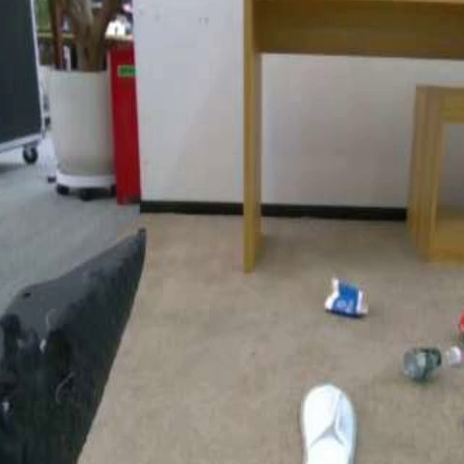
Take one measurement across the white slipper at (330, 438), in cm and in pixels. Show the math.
Actual size ~ 9.7 cm
Edges: (303, 438), (355, 438)
Apparent size = 355 - 303 = 52 px
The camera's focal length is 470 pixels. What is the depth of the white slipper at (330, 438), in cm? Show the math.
Distance = focal length * actual size / apparent size = 470 * 9.7 / 52 = 87.7 cm
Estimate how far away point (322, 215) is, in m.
2.18
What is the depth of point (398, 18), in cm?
169.8
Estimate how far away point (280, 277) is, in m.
1.57
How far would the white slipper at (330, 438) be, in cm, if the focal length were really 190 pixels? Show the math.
Distance = focal length * actual size / apparent size = 190 * 9.7 / 52 = 35.4 cm
